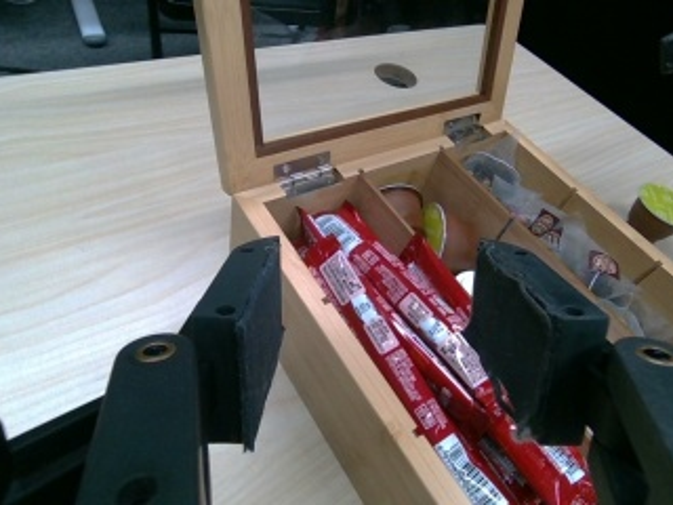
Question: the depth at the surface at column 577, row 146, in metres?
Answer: About 0.497 m.

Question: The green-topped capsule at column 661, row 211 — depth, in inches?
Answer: 15.2 in.

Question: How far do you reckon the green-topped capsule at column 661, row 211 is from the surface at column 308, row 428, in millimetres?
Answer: About 351 mm.

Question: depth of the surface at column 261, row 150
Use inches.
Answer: About 9.7 in from the camera.

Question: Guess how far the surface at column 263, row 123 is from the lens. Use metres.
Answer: Close to 0.246 m.

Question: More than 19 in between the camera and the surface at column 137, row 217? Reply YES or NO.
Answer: NO

